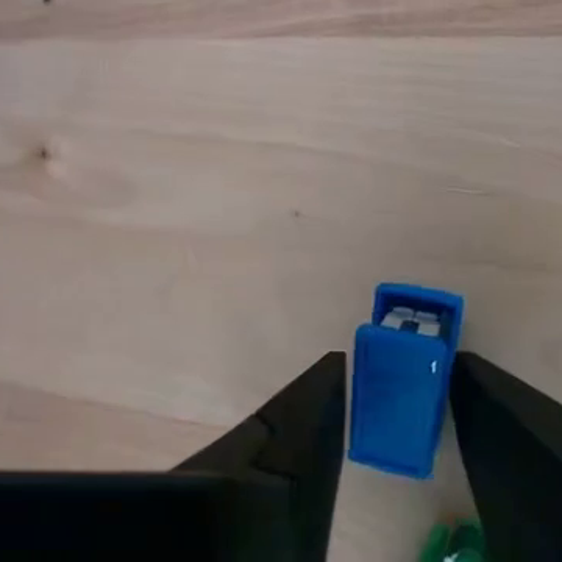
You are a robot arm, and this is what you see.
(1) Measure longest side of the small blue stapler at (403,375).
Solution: 1.4in.
